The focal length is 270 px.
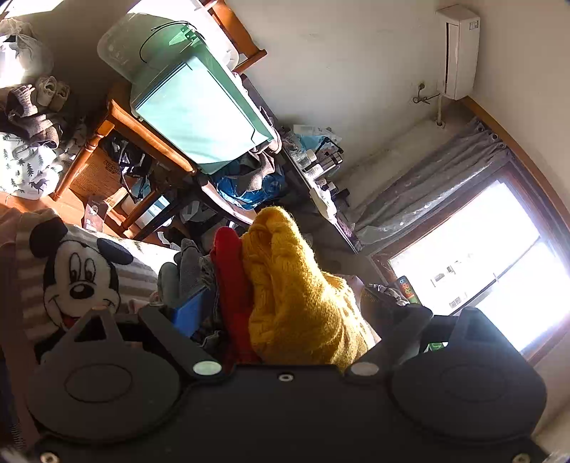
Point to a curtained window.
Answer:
(491, 256)

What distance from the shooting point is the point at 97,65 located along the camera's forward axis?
657 mm

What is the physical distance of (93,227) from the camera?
2.548ft

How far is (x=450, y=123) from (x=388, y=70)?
97.9cm

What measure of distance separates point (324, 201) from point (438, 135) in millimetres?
1556

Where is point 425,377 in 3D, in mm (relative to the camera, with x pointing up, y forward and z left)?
(-35, 49, -33)

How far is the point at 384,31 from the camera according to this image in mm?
1148

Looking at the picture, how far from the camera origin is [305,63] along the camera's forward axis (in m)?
1.20

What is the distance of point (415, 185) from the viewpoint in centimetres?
184.5

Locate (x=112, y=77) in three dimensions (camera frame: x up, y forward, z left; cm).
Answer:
(58.8, 73.4, 67.0)

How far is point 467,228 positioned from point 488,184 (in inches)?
17.00

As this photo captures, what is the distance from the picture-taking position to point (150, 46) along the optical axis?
0.64 metres

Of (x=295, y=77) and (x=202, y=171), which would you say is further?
(x=295, y=77)

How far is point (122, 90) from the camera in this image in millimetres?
653

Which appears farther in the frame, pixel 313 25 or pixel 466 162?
pixel 466 162

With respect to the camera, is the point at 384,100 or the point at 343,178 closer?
the point at 384,100

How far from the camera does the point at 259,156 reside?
1029 mm

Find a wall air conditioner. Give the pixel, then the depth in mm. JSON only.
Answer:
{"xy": [458, 53], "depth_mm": 1251}

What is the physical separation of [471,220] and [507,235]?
36.3 centimetres
